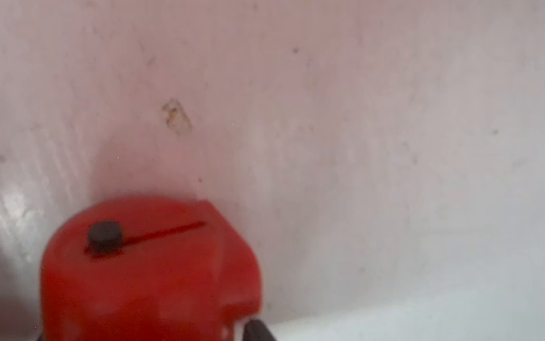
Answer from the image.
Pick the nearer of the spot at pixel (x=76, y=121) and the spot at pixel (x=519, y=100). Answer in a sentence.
In the depth comparison of the spot at pixel (x=76, y=121) and the spot at pixel (x=519, y=100), the closer one is the spot at pixel (x=76, y=121).
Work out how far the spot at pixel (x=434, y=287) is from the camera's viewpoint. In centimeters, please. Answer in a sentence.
The estimated depth of the spot at pixel (x=434, y=287) from the camera is 12.3 cm.
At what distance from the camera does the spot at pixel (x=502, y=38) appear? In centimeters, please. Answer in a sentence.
In this image, the depth of the spot at pixel (x=502, y=38) is roughly 9.6 cm.
